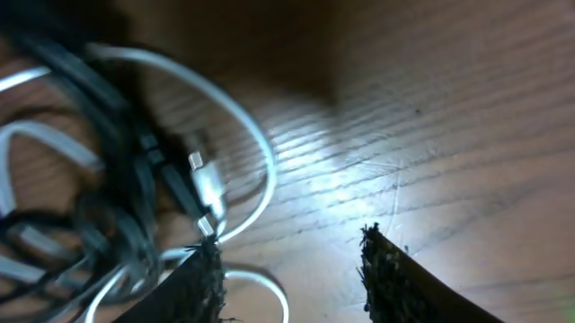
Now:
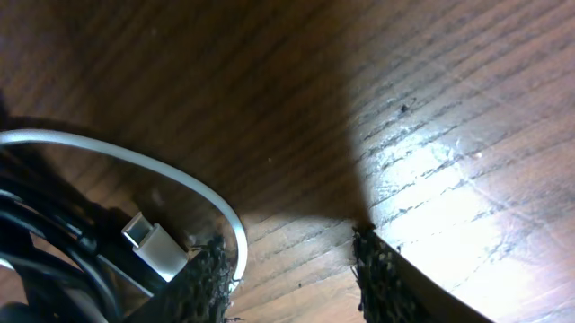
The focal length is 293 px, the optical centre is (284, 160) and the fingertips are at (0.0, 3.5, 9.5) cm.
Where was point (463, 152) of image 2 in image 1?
[446, 152]
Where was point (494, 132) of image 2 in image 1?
[468, 143]
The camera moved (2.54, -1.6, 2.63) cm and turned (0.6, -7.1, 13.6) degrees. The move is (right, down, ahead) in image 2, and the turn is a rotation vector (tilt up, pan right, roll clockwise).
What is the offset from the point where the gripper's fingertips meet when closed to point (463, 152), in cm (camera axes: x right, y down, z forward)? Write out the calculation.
Same point in image 1: (446, 152)
Lens distortion: small
With the camera's turn undone = (446, 152) rotated by (-0.6, 7.1, -13.6) degrees = (490, 109)
Parallax in y = 109 - 152 = -43 px
Pixels from centre = 109 - 160 = -51 px
Depth = (focal length * move down - pixels from centre * move ahead) / parallax = (293 * (-1.6) - (-51) * 2.63) / (-43) = (-468.8 - (-134.13)) / (-43) = -334.67 / (-43) = 7.8 cm
Right of the camera = (x - centre x) * depth / focal length = (463 - 284) * 7.8 / 293 = 4.8 cm
Down from the camera = (y - centre y) * depth / focal length = (152 - 160) * 7.8 / 293 = -0.2 cm
Offset = (right, down, depth) - fingertips = (4.8, -0.2, 7.8) - (0.0, 3.5, 9.5) = (4.8, -3.7, -1.7) cm
Between the fingers? no
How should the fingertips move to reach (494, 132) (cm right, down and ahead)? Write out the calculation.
Same point in image 1: (468, 143)
Lens distortion: small
With the camera's turn undone = (468, 143) rotated by (-0.6, 7.1, -13.6) degrees = (513, 93)
Parallax in y = 93 - 132 = -39 px
Pixels from centre = 93 - 160 = -67 px
Depth = (focal length * move down - pixels from centre * move ahead) / parallax = (293 * (-1.6) - (-67) * 2.63) / (-39) = (-468.8 - (-176.21)) / (-39) = -292.59 / (-39) = 7.5 cm
Right of the camera = (x - centre x) * depth / focal length = (494 - 284) * 7.5 / 293 = 5.4 cm
Down from the camera = (y - centre y) * depth / focal length = (132 - 160) * 7.5 / 293 = -0.7 cm
Offset = (right, down, depth) - fingertips = (5.4, -0.7, 7.5) - (0.0, 3.5, 9.5) = (5.4, -4.2, -2.0) cm
Between the fingers? no
